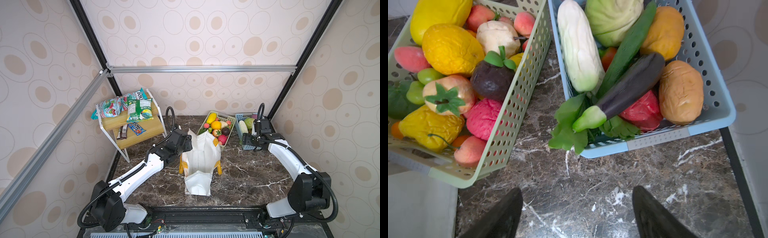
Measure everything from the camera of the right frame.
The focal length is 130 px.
1. How far the fingers are from the eggplant at pixel (630, 86), in centimetres? Tell me briefly.
Close to 13.4 centimeters.
2. How far the fingers are from the green basket at pixel (515, 99), in centimetres? Tell me briefly.
Close to 17.2 centimeters.
3. How far the fingers are from the blue basket at pixel (655, 140), in centimetres? Tell me briefly.
Close to 12.6 centimeters.
